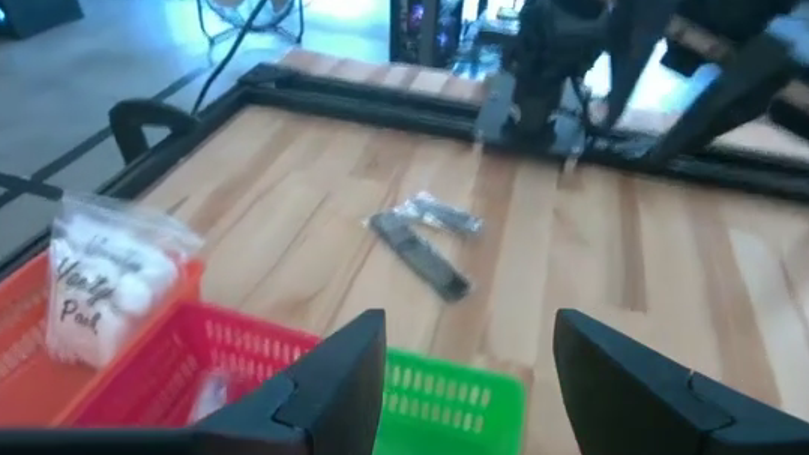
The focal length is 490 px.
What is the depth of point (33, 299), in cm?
33.4
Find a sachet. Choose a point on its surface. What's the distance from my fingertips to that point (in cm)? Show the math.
Where the fingertips would meet: at (479, 331), depth ≈ 11.0 cm
Sachet: at (101, 278), depth ≈ 30.8 cm
Ahead = object depth - fingertip depth = 30.8 - 11.0 = 19.8 cm
Right of the fingertips ≈ -22.2 cm
Down from the fingertips ≈ 0.1 cm
Total distance = √(ahead² + right² + down²) = √(19.8² + (-22.2)² + 0.1²) = 29.7 cm
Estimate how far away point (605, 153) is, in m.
0.557
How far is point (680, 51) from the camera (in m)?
0.280
